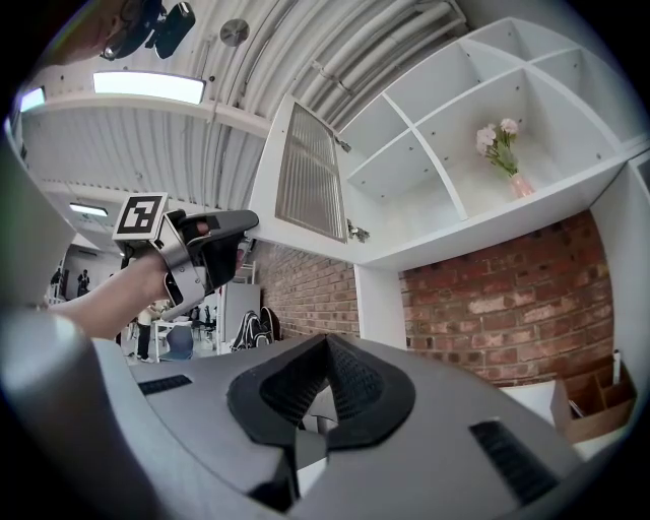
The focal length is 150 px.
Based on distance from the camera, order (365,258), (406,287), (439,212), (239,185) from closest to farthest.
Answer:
(365,258) < (439,212) < (406,287) < (239,185)

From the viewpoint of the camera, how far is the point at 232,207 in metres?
2.664

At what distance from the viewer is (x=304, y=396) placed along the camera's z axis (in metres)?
0.075

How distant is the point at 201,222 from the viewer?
161mm

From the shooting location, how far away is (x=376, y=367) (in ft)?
0.204

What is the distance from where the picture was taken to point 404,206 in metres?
0.568

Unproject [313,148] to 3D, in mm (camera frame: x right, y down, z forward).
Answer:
(-45, -378, 463)

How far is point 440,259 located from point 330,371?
508 mm

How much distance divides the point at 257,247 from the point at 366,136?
3.021 metres

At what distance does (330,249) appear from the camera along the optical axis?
0.375 metres

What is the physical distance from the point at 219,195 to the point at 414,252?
3063 millimetres

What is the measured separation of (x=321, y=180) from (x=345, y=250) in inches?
8.91

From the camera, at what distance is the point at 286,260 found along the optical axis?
1.669 metres

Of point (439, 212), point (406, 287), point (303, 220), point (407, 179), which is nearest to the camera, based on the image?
point (303, 220)

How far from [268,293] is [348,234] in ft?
6.281

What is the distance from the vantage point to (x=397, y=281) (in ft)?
1.801

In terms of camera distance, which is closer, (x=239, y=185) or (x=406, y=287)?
(x=406, y=287)

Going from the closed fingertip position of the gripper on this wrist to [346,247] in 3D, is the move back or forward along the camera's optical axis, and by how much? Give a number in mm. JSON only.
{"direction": "forward", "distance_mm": 308}

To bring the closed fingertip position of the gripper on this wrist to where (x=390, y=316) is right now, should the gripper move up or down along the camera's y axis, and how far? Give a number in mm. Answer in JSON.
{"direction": "down", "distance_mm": 138}

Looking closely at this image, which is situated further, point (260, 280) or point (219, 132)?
point (260, 280)

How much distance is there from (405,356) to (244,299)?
238.5 centimetres

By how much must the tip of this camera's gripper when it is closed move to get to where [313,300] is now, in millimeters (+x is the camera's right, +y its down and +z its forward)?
(-93, 266, 1039)

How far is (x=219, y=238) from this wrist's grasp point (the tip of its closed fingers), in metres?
0.167

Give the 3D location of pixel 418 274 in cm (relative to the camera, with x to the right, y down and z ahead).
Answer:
(37.2, 6.6, 56.1)

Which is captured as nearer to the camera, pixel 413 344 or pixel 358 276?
pixel 358 276

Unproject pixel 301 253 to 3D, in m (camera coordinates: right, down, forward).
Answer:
(-0.236, -0.046, 1.422)

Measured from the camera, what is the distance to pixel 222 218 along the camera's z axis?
17.8cm
